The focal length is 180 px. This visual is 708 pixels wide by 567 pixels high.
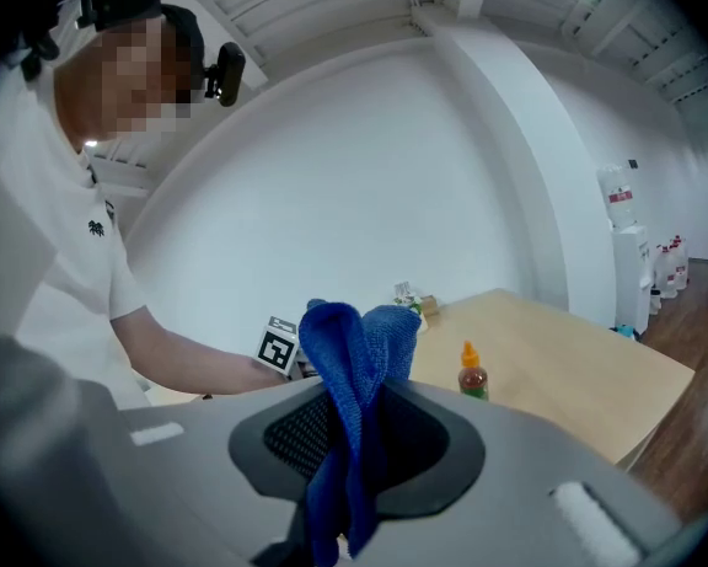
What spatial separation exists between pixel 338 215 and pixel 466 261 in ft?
2.543

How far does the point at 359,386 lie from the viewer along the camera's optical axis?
0.086 meters

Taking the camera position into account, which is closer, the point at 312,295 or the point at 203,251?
the point at 312,295

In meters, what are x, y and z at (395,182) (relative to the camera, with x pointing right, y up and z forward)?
(0.229, 0.569, 0.957)

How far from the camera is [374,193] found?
0.986 metres

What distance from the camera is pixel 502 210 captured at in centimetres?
86.1

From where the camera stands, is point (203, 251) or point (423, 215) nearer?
point (423, 215)

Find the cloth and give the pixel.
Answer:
[352, 344]

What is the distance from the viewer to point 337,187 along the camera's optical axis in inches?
40.03

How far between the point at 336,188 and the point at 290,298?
2.397 ft

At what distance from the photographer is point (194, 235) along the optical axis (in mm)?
1264

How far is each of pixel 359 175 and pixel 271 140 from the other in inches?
27.93

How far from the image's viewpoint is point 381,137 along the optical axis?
3.049 ft

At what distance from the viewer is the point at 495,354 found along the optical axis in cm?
42.8

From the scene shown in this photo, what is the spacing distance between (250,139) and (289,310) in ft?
4.226

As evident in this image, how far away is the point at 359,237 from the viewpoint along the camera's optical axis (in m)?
1.034

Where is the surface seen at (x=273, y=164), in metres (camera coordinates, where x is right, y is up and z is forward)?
(-0.539, 0.795, 1.066)
